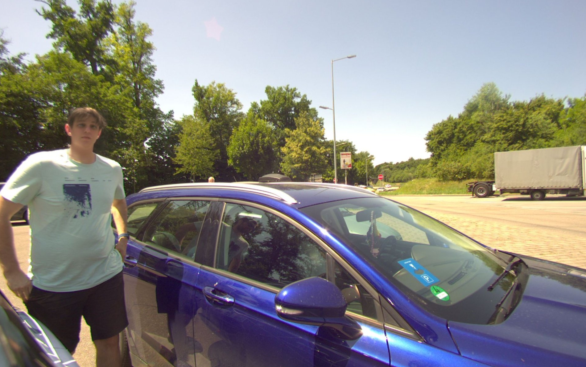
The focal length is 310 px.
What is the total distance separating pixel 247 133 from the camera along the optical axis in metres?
35.3

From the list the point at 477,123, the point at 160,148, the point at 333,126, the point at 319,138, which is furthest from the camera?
the point at 477,123

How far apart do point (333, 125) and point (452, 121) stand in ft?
95.7

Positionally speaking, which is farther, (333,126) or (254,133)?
(254,133)

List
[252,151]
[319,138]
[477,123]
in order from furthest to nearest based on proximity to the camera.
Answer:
[477,123] > [252,151] > [319,138]

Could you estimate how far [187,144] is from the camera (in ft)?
102

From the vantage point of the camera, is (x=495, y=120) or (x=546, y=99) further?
(x=546, y=99)

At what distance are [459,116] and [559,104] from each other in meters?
12.2

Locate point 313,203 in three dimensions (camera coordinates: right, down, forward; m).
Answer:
(0.16, 0.16, 2.51)

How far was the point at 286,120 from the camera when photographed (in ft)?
235

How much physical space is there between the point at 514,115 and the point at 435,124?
15.8 meters

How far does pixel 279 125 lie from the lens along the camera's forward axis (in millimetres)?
70794

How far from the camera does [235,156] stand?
113ft

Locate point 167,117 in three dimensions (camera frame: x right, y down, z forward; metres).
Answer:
(-17.46, -8.92, 42.38)

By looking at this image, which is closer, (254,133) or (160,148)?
(254,133)

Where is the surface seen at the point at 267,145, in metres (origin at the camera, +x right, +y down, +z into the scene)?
(-2.93, -4.20, 34.88)

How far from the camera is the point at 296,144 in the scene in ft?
79.7

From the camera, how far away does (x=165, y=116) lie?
43070 mm

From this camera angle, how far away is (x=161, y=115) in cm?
4252

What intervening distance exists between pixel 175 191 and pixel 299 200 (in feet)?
3.25

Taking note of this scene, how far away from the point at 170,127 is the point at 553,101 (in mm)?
52917

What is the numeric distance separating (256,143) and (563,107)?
39.8 m

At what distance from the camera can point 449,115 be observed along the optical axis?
48392 millimetres
